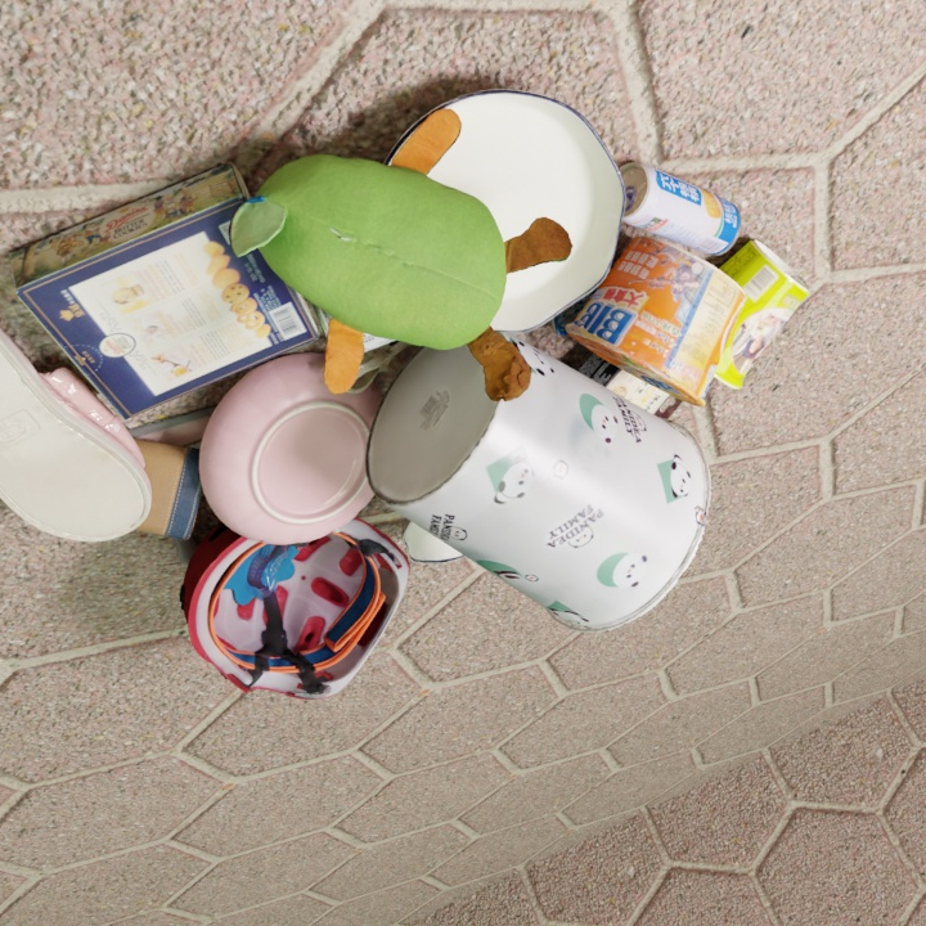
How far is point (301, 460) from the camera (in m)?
1.075
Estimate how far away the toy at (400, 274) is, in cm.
87.8
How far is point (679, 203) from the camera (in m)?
1.042
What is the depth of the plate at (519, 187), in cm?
94.6
